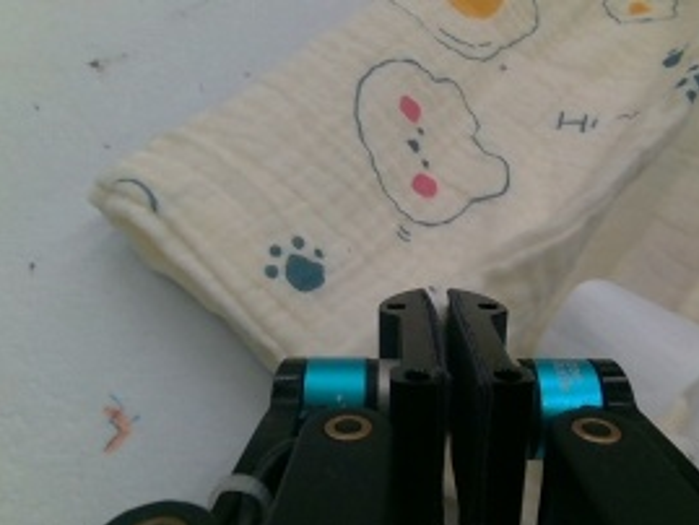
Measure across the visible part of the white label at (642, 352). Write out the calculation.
Real size ≈ 3.6 cm
Opposite edges: (562, 306), (695, 383)
Size in pixels = √((695 − 562)² + (383 − 306)²) = 154 px
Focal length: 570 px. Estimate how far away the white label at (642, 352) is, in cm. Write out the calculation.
Distance = focal length × real size ÷ size in pixels = 570 × 3.6 ÷ 154 = 13.3 cm
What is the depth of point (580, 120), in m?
0.196
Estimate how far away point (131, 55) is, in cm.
20.1
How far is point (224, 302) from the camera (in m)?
0.124
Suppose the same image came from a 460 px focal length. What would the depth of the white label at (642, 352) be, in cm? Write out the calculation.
Distance = focal length × real size ÷ size in pixels = 460 × 3.6 ÷ 154 = 10.8 cm
